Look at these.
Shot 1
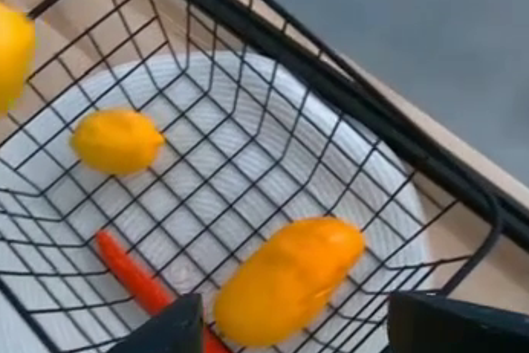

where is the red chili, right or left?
left
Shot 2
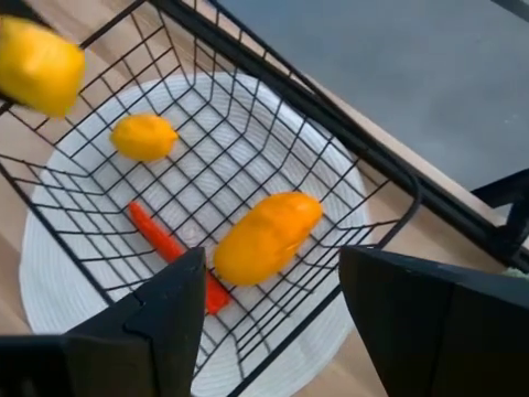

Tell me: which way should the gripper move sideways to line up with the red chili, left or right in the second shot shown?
left
